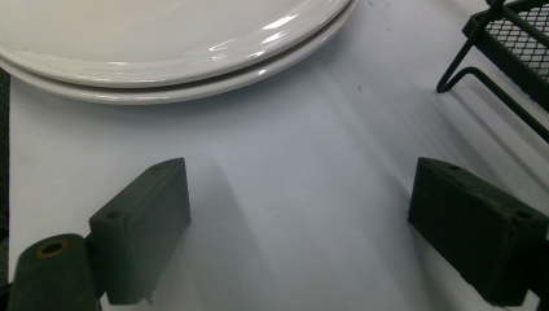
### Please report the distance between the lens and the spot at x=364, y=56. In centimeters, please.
about 13.8 centimeters

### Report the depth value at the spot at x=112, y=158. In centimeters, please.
about 11.3 centimeters

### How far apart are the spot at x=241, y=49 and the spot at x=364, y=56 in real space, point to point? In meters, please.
about 0.067 meters

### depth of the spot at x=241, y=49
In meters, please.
about 0.104 meters

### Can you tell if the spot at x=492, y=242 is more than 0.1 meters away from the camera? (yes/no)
no

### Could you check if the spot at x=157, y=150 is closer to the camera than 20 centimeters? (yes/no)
yes

